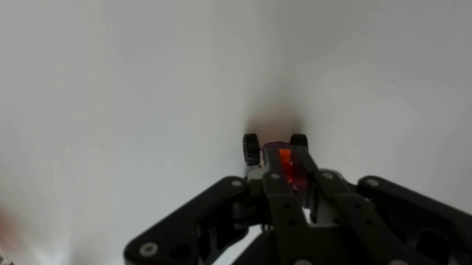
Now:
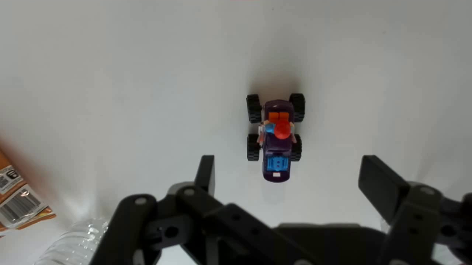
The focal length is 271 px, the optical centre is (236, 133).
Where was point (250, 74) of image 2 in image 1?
[247, 113]
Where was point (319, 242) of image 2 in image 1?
on the gripper
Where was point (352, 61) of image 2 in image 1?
[358, 100]
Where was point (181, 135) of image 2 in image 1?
[169, 178]
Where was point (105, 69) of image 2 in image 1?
[85, 106]
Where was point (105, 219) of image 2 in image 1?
out of view
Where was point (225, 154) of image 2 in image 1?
hidden
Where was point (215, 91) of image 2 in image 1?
[208, 131]
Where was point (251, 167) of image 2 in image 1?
hidden
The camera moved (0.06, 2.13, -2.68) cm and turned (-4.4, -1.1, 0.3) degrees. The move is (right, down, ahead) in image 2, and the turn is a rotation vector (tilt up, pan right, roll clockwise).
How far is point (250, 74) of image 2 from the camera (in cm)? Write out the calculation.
In image 1: (247, 113)
Lens distortion: small
Without the rotation = (247, 113) rotated by (4.4, 1.1, -0.3) degrees = (252, 92)
Disparity in y = 92 − 74 = 18 px
Pixels from centre = 92 − 133 = -41 px
Depth = (focal length × move down − pixels from centre × move ahead) / disparity = (271 × 2.13 − (-41) × (-2.68)) / 18 = (577.23 − 109.88) / 18 = 467.35 / 18 = 26.0 cm
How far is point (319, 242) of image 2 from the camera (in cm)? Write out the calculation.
In image 1: it moves with the camera, so can't triangulate
Depth by eye ≈ 8.8 cm
